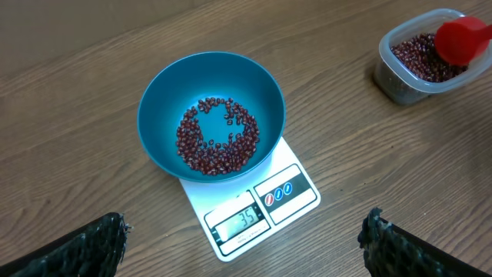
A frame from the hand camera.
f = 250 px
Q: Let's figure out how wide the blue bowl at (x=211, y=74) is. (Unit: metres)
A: 0.165
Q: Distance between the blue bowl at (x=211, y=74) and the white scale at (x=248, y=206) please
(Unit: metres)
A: 0.182
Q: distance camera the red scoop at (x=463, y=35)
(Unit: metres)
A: 0.321
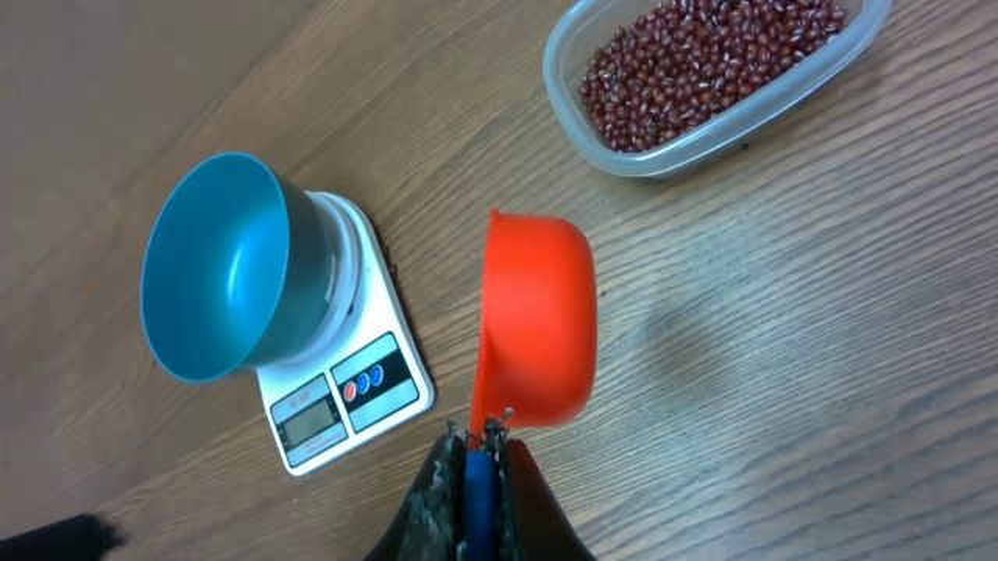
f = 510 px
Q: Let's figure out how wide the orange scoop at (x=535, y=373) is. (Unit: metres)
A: 0.029
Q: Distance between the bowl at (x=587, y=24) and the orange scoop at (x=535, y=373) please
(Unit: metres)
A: 0.249
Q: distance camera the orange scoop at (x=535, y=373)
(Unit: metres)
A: 0.121
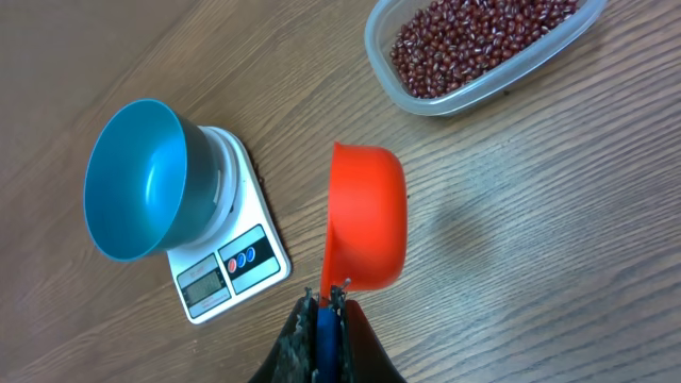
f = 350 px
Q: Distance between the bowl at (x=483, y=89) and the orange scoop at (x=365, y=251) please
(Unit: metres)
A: 0.178
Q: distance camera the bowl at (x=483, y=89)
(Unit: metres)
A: 0.241
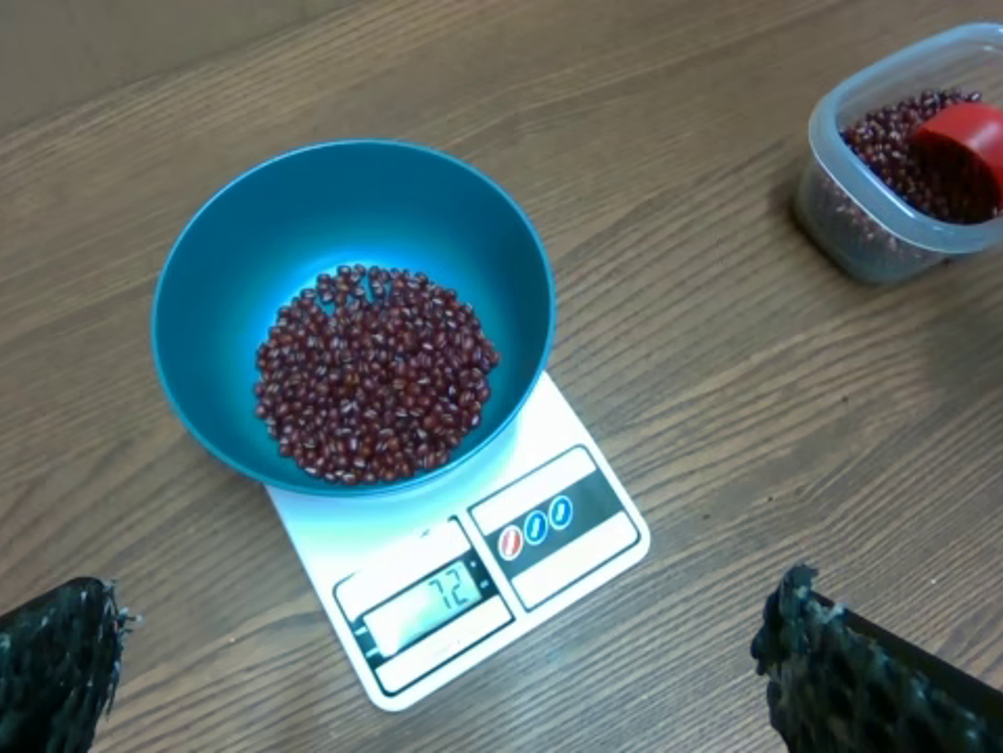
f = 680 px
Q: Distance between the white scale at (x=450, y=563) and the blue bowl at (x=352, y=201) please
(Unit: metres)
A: 0.182
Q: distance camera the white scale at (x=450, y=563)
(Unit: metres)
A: 0.319
